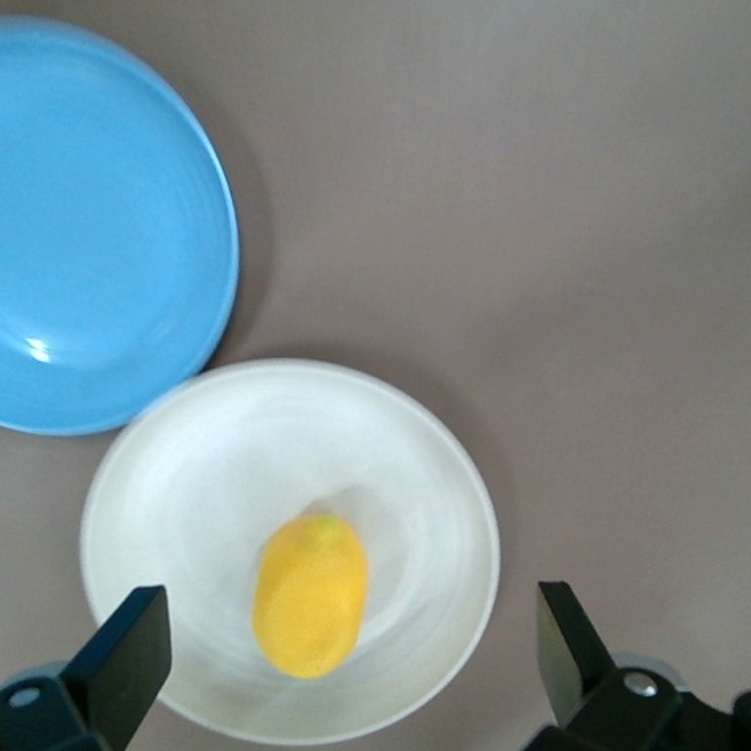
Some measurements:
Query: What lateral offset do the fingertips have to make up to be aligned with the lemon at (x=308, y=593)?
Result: About 29 mm left.
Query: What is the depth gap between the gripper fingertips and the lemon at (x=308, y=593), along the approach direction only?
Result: That'd be 129 mm.
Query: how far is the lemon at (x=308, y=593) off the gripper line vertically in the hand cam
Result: Should be 65 mm down.
